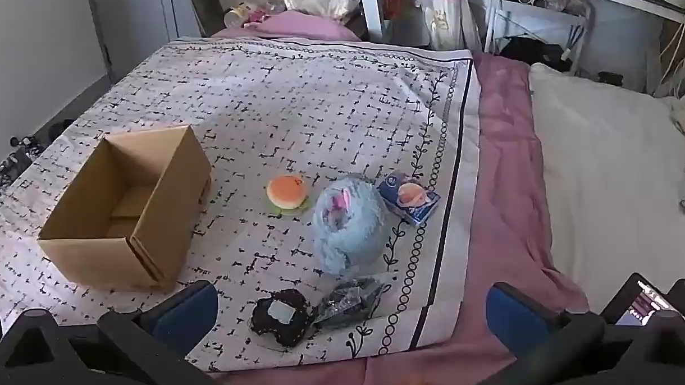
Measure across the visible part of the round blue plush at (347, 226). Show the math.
Physical size ~ 7.9 cm
Edges: (311, 226), (387, 226)
Apparent size = 387 - 311 = 76 px
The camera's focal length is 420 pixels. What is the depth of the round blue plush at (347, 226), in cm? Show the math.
Distance from the camera = focal length * physical size / apparent size = 420 * 7.9 / 76 = 43.7 cm
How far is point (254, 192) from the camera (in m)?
0.550
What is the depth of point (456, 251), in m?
0.478
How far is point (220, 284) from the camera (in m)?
0.438
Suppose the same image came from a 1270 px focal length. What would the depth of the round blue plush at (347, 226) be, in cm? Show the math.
Distance from the camera = focal length * physical size / apparent size = 1270 * 7.9 / 76 = 132.0 cm
